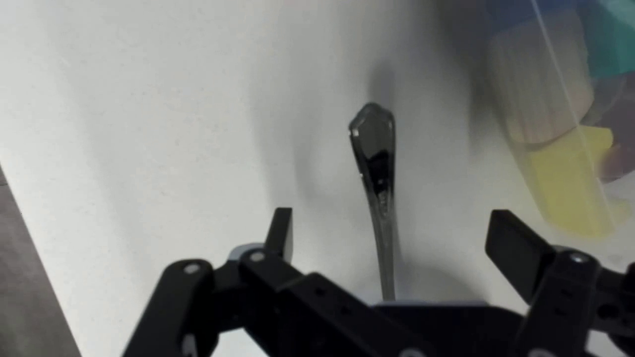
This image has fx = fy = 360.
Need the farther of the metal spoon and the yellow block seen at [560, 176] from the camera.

the yellow block

